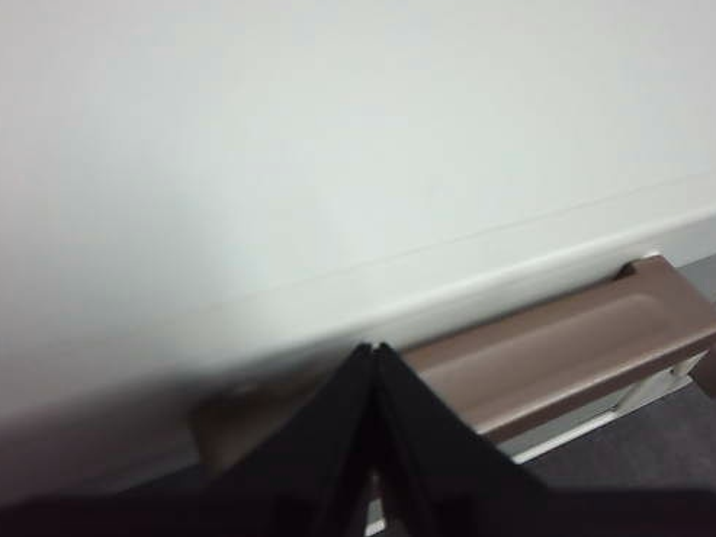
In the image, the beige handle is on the right.
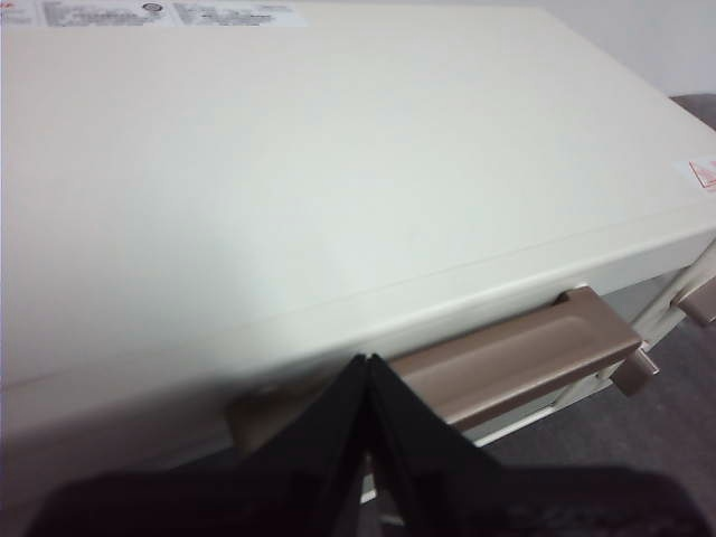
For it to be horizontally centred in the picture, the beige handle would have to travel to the left.
